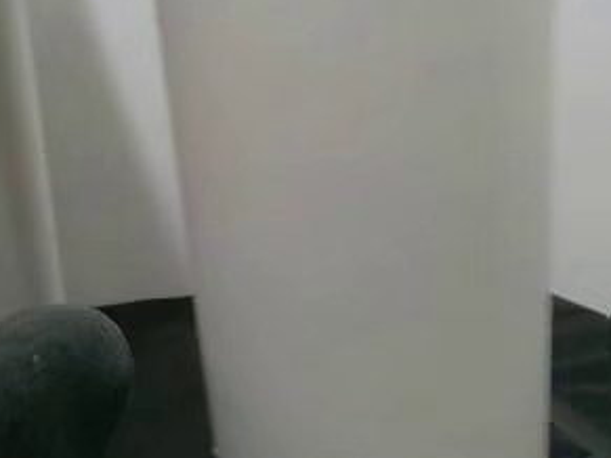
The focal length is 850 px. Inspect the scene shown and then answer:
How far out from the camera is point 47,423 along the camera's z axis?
0.077 m

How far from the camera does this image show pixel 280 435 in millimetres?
78

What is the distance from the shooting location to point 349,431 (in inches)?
3.08

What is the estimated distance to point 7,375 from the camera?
2.92 inches

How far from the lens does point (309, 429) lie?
78mm

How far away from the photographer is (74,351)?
8.6 centimetres

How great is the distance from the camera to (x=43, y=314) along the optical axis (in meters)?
0.090
